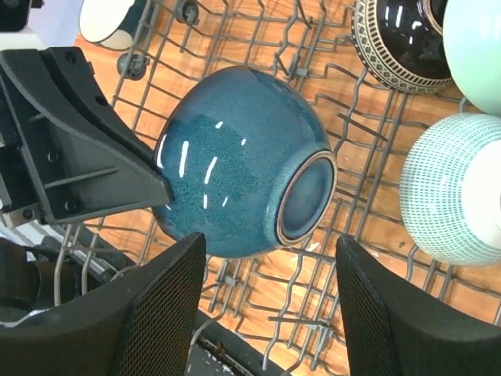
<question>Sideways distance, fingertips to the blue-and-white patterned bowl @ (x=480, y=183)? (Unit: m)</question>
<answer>Right 0.123 m</answer>
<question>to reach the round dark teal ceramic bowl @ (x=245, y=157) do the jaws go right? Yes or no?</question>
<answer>No</answer>
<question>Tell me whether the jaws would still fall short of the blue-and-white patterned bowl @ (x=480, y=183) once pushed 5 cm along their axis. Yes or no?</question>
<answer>Yes</answer>
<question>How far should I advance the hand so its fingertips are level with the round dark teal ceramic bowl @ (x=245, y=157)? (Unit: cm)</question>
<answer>7.0 cm</answer>
